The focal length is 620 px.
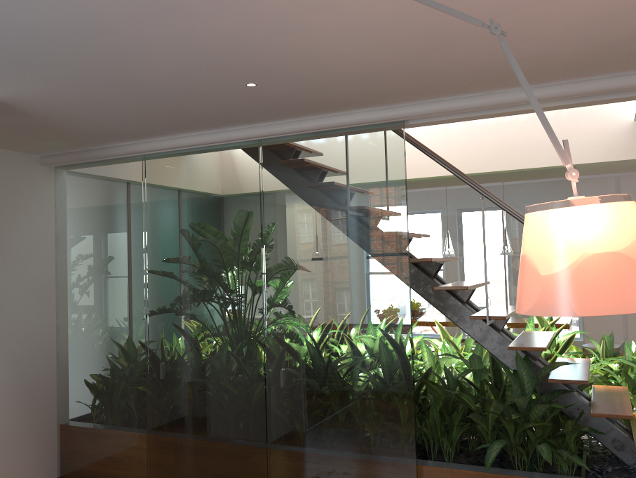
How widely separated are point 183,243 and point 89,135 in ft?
2.94

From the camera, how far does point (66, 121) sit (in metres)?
3.46

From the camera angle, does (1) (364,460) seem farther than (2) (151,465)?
No

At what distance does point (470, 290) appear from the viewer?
3861 millimetres

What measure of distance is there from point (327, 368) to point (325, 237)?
760 millimetres

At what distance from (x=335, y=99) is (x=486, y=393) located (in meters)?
2.03

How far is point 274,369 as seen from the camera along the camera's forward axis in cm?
376

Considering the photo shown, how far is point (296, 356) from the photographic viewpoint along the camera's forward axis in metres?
3.70

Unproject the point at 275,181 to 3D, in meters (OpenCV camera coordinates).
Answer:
(-0.26, -0.35, 3.78)

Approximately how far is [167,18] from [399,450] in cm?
252

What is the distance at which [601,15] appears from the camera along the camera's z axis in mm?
2204

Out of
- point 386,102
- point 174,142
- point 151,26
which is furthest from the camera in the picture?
point 174,142

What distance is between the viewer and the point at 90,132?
12.4 ft

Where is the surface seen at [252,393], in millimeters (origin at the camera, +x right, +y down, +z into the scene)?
(-405, 946, 3815)

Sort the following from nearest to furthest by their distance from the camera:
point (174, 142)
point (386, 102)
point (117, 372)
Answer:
point (386, 102), point (174, 142), point (117, 372)

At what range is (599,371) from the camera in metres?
4.61

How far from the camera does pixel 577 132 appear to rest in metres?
5.25

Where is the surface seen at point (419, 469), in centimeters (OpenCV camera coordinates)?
(56, 127, 345)

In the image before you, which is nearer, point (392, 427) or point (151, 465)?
point (392, 427)

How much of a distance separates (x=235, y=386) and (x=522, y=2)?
2.74 metres

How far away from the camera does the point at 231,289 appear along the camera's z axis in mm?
3892

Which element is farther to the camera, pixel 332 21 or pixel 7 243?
pixel 7 243

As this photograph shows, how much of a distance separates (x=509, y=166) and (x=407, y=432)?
2.91 m
